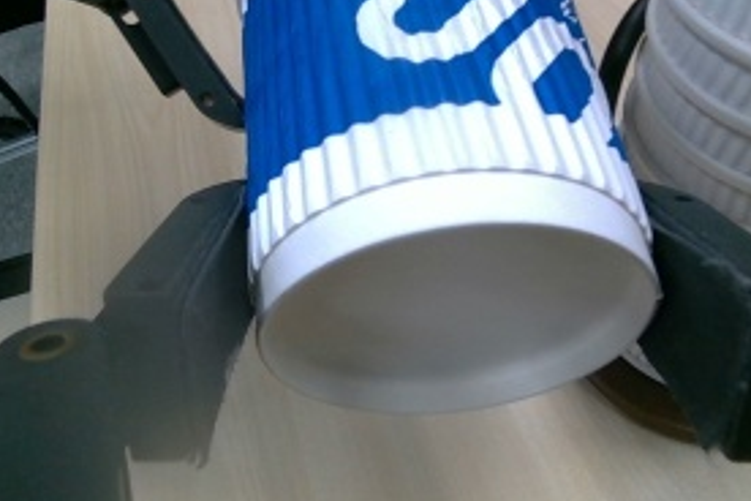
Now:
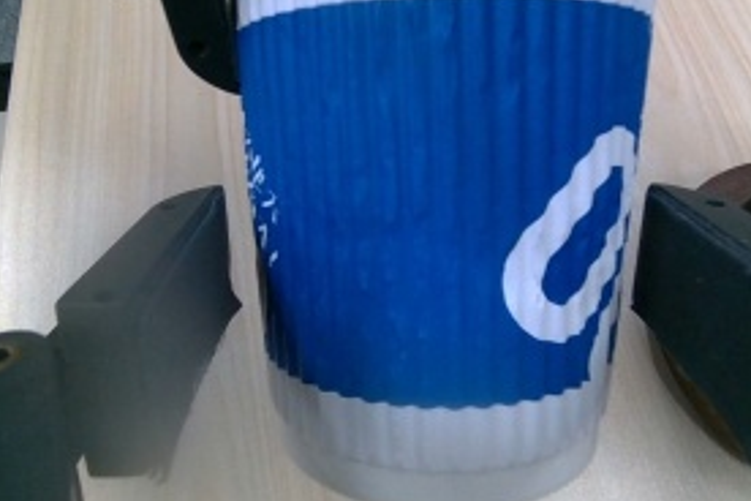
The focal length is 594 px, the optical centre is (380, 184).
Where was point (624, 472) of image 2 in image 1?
[557, 461]
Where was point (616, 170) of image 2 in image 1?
moved
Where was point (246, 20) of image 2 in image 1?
moved
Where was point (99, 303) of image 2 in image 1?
on the gripper
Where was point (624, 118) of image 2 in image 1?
moved
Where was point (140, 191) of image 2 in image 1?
hidden
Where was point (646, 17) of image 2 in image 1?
moved
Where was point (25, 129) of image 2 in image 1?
[47, 292]
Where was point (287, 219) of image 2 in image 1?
moved
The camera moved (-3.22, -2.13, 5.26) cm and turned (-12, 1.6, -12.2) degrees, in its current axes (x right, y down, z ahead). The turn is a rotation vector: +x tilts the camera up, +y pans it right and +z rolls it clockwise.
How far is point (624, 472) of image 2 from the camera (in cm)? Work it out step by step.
Match in image 1: (557, 461)
Lens distortion: small
Corrected for the turn = (557, 461) rotated by (12, -1.6, 12.2) degrees = (482, 347)
Parallax in x = 482 - 624 = -142 px
Pixels from centre = 482 - 380 = 102 px
Depth = (focal length * move right - pixels from centre * move ahead) / parallax = (594 * (-3.22) - 102 * 5.26) / (-142) = (-1912.68 - 536.52) / (-142) = -2449.2 / (-142) = 17.2 cm
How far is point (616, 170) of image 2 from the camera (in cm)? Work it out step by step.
Match in image 1: it moved, so can't triangulate
Estimated depth ≈ 8.0 cm
